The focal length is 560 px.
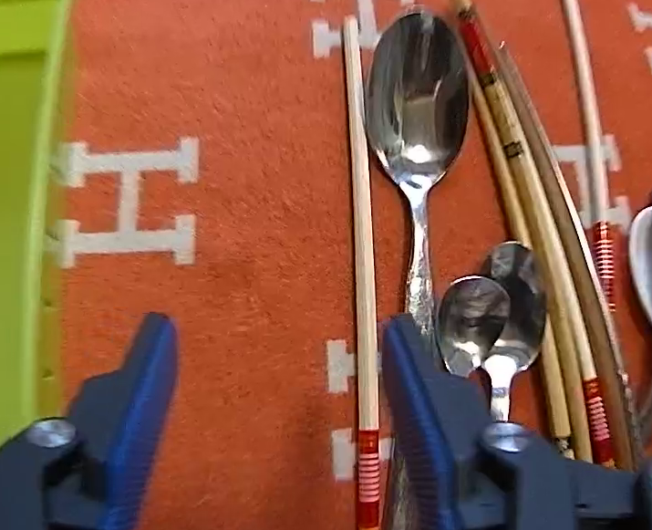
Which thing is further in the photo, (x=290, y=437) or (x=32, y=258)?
(x=290, y=437)

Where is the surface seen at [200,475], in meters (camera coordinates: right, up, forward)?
(-0.037, -0.067, 0.164)

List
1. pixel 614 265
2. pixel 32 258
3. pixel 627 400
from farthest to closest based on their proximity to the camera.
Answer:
pixel 614 265 > pixel 627 400 > pixel 32 258

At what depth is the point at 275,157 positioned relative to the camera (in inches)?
7.54

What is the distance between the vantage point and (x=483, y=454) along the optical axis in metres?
0.08

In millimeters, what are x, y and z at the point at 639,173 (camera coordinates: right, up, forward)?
(140, 35, 219)

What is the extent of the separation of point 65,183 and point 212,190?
5.0 centimetres

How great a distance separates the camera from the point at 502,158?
0.20 metres

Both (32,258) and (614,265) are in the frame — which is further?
(614,265)

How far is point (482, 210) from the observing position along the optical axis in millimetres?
201

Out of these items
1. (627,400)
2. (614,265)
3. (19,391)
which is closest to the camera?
(19,391)

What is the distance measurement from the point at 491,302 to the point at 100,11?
18.2cm

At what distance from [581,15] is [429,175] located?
13.3 cm

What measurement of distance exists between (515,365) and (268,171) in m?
0.11

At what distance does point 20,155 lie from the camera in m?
0.17

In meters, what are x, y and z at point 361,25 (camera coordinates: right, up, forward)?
(0.016, 0.095, 0.211)

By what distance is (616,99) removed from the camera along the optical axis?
0.743 ft

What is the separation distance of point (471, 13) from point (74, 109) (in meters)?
0.16

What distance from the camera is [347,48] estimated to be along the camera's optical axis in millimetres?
204

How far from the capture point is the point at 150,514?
0.16 meters

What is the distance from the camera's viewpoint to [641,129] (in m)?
0.23

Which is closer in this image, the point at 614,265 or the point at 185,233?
the point at 185,233

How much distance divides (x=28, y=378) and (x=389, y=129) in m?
0.14
